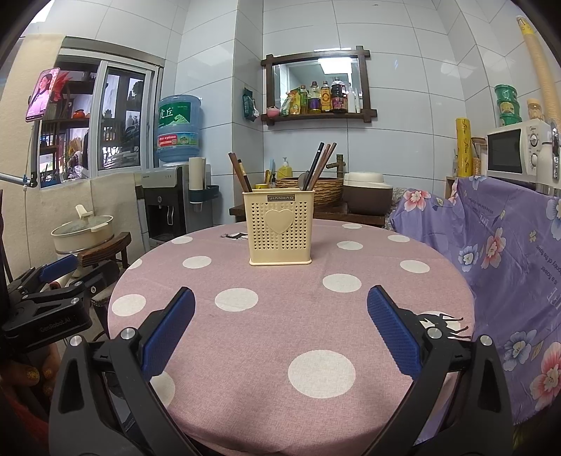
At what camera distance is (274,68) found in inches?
50.66

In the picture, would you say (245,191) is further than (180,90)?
No

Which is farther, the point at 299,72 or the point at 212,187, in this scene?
the point at 299,72

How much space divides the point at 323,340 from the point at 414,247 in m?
0.43

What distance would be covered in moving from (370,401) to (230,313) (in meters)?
0.23

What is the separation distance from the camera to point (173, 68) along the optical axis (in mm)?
1089

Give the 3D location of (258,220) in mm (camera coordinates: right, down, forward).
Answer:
(-44, -11, 430)

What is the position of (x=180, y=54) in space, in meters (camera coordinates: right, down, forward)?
(-0.743, -1.272, 1.078)

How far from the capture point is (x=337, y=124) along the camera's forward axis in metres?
1.27

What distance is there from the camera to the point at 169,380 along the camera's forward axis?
163 mm

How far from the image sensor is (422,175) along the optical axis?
1159mm

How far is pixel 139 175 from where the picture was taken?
1.04 metres

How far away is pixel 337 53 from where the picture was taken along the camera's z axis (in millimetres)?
1074

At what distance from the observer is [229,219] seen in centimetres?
125.0

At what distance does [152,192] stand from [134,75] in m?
0.83

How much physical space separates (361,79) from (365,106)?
0.21m

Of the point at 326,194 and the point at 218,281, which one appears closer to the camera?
the point at 218,281

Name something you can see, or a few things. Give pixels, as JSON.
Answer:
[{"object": "microwave", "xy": [515, 151]}, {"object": "floral purple cloth", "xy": [508, 246]}]
